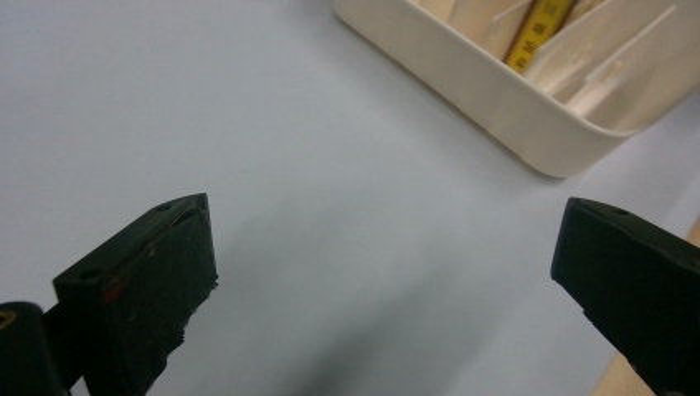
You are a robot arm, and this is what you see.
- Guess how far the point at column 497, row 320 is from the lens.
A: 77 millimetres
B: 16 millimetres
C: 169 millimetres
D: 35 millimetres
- C: 169 millimetres
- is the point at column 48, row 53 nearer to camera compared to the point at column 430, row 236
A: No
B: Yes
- A: No
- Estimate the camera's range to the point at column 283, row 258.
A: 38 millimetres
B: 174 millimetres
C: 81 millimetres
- B: 174 millimetres
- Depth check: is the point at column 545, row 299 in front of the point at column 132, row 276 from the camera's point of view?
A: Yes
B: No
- B: No
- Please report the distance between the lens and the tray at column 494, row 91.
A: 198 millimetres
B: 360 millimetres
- A: 198 millimetres
